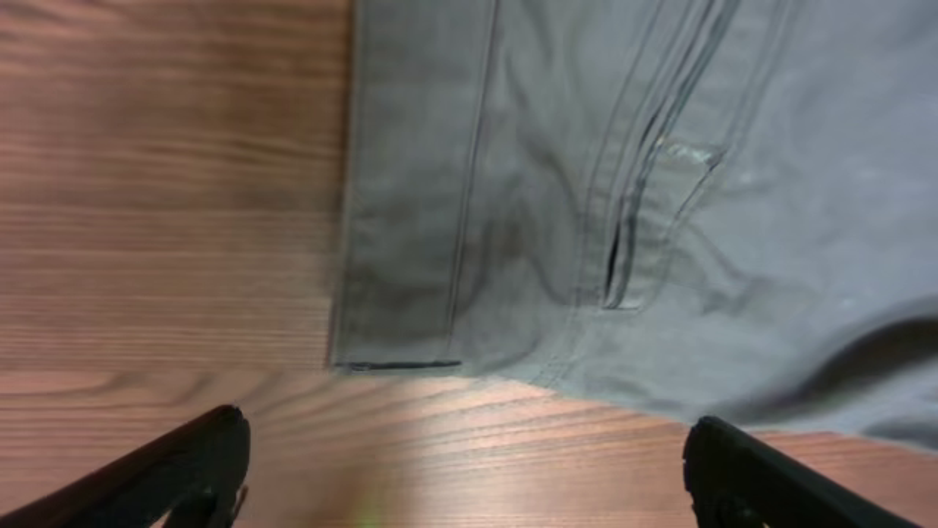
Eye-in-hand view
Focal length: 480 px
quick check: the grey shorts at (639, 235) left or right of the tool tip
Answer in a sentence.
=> I'd say right.
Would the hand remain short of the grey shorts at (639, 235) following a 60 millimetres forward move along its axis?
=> Yes
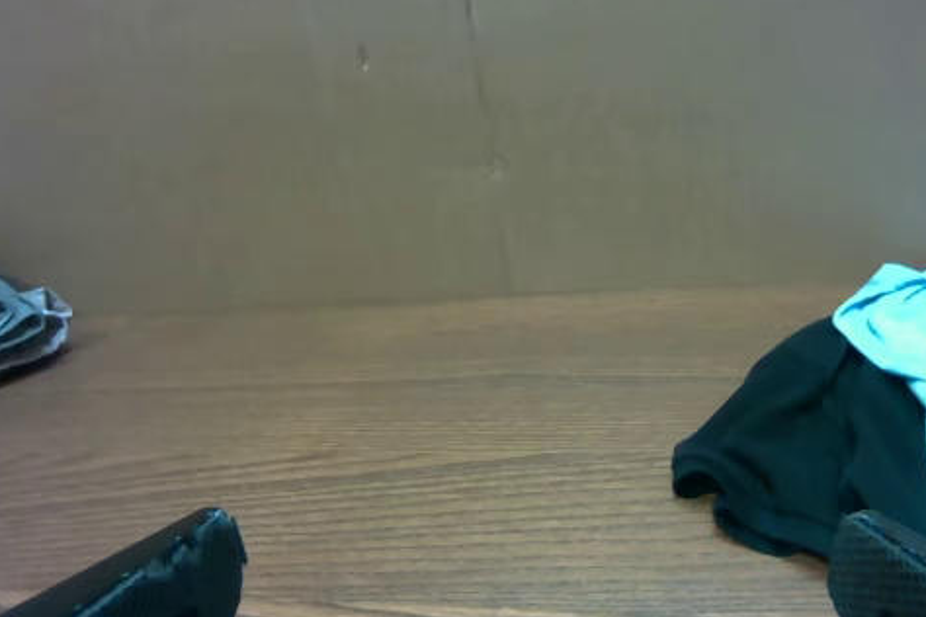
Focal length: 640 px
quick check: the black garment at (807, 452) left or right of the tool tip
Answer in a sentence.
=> I'd say right.
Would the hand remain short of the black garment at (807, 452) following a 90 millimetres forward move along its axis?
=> Yes
